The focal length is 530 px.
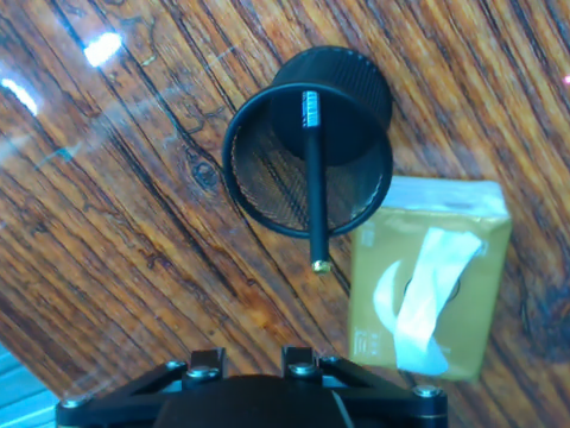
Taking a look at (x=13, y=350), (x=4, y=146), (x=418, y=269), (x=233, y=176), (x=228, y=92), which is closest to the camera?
(x=233, y=176)

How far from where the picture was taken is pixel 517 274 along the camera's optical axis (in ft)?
1.311

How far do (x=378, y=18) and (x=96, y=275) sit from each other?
0.324m

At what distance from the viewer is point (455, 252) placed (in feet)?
1.084

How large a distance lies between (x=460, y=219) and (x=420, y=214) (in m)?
0.022

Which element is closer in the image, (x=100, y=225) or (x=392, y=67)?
(x=392, y=67)

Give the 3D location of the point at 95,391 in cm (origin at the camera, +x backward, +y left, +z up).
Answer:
(-56.6, 20.1, -18.9)

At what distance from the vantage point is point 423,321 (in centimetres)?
34.2

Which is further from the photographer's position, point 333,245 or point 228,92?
point 333,245

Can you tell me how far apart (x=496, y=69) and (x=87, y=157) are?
30.3cm

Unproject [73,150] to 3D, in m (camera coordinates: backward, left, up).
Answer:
(-0.420, 0.169, 0.051)

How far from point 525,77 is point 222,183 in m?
0.216

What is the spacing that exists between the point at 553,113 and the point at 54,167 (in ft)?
1.205

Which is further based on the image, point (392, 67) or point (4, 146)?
point (4, 146)

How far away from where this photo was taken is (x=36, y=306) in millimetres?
518

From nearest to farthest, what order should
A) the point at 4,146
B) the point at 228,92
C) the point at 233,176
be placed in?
the point at 233,176, the point at 228,92, the point at 4,146

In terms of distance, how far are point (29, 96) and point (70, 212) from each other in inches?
3.97

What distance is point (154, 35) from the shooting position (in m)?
0.362

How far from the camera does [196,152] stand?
40.0 centimetres

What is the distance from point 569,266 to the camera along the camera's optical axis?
389mm

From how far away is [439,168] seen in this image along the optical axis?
37.1cm

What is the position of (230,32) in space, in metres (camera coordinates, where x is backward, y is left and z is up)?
(-0.352, 0.036, 0.119)

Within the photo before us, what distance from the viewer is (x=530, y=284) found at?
1.319 feet
